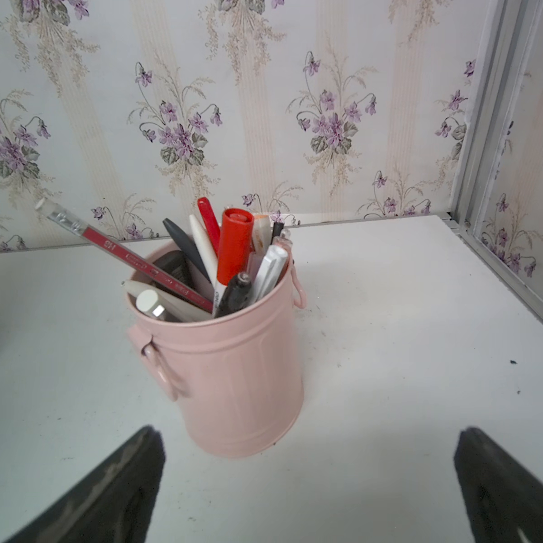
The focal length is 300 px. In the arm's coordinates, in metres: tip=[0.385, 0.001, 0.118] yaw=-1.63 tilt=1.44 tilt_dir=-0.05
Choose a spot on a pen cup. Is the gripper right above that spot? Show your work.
Pen cup: pixel (237, 376)
Where the gripper would land: below the image
Gap right in the image ≈ -0.037 m
Gap up in the image ≈ 0.057 m
Image right, in the arm's axes = (cos(yaw), sin(yaw)) = (cos(-1.63), sin(-1.63)) = (-0.059, -0.998)
Image up, in the arm's axes = (-sin(yaw), cos(yaw)) = (0.998, -0.059)
Move = gap right * image right + gap up * image up = -0.037 * (-0.059, -0.998) + 0.057 * (0.998, -0.059) = (0.059, 0.034) m
Target = tip + move = (0.385, 0.001) + (0.059, 0.034) = (0.444, 0.035) m
Length of the move = sqrt(0.059^2 + 0.034^2) = 0.068 m
Lined up (within 0.02 m)? 0.068 >= 0.02, so no
